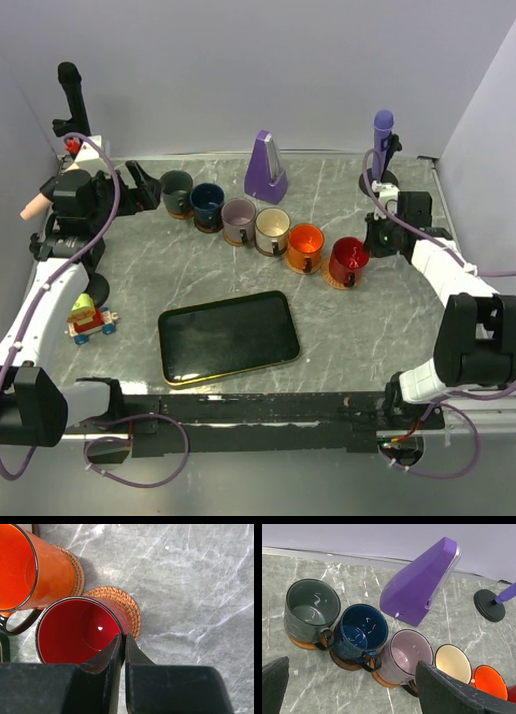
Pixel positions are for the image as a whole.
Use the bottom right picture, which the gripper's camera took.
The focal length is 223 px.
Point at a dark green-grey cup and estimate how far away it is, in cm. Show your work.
Pixel: (311, 607)
Edge pixels: (308, 642), (316, 579)
Size in the image = sqrt((316 - 308)^2 + (642 - 579)^2) = 64 px
Actual size: about 11.4 cm
Depth = focal length * actual size / size in the image = 223 * 11.4 / 64 = 39.7 cm
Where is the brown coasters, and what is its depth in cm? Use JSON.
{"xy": [300, 644], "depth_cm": 41.8}
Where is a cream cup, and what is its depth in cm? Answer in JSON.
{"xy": [453, 664], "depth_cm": 45.5}
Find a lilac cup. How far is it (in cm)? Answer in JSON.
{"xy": [409, 656], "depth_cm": 45.5}
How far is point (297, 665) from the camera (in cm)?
40.8
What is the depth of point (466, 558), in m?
0.687
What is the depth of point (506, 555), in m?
0.697
